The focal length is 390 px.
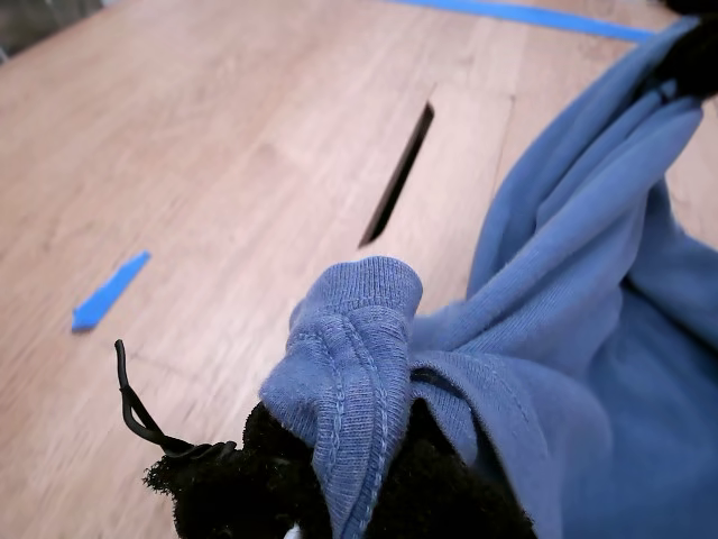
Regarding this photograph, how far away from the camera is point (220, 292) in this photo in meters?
0.27

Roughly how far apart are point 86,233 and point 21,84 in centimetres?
28.0

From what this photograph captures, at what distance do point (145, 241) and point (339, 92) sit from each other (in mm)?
253

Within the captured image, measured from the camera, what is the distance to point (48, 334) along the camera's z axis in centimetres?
25.1

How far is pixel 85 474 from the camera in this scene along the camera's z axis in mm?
204

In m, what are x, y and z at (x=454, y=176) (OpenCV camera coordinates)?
(0.082, -0.079, 0.341)

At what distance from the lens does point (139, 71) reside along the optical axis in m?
0.45

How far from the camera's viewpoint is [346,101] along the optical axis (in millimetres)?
411

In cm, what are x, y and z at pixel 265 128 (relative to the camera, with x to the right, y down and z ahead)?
(-9.4, -13.6, 38.2)

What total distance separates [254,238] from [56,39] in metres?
0.46

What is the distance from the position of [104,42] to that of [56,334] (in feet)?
1.41

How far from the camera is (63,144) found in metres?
0.37

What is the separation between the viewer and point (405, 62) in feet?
1.51

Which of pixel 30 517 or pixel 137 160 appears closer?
pixel 30 517

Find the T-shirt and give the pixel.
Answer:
(360,372)

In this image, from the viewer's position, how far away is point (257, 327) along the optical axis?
0.26 metres

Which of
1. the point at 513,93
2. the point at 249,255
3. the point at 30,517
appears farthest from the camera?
the point at 513,93

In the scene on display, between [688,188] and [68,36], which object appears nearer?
[688,188]
